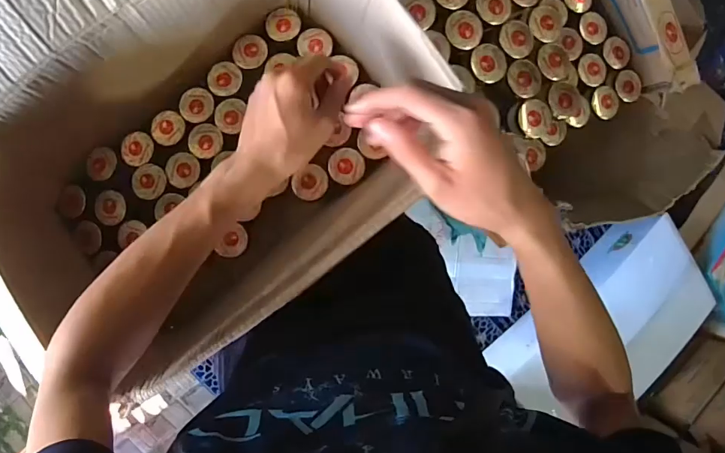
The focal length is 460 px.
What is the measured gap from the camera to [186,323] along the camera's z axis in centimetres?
62.8

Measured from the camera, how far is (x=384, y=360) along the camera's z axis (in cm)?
35.5

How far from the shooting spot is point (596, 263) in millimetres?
1361

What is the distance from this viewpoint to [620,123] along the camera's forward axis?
2.024 ft

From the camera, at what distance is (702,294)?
4.257 feet

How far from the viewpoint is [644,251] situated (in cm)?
127.7

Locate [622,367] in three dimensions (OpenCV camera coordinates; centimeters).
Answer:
(23.0, 13.1, 35.2)

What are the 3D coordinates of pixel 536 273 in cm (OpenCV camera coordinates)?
(12.9, 3.7, 32.7)

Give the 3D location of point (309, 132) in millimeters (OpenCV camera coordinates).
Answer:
(-45, -81, 390)

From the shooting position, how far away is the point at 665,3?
0.479 m

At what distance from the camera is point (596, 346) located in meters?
0.341

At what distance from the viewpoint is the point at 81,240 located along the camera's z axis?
1.817ft
